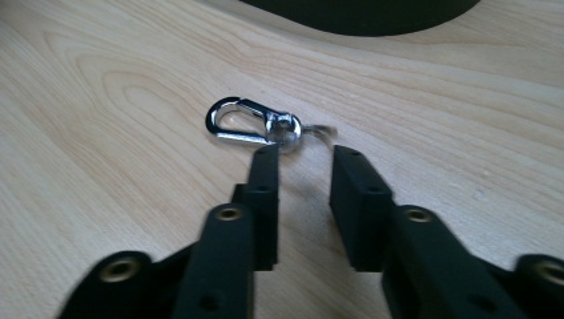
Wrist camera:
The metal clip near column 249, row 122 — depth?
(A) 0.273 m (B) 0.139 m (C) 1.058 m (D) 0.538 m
(B)
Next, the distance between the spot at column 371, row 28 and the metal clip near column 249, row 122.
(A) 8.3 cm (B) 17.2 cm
(A)
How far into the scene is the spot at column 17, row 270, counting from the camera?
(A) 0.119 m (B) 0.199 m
(A)
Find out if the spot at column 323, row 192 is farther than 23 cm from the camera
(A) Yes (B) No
(B)
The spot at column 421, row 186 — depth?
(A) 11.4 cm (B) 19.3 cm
(A)
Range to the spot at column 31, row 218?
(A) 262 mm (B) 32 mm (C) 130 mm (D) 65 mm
(C)
